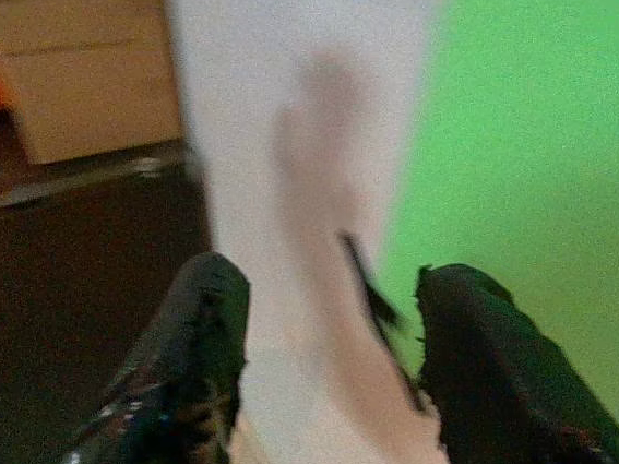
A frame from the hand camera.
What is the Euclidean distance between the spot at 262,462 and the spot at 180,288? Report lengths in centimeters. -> 81.6 cm
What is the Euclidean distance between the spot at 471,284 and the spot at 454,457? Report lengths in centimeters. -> 3.2 cm
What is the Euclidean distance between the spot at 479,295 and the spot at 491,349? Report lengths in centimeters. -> 1.3 cm
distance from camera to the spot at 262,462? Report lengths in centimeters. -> 78.4 cm
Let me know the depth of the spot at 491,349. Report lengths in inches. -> 2.7 in
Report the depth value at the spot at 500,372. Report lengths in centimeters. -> 6.6 cm
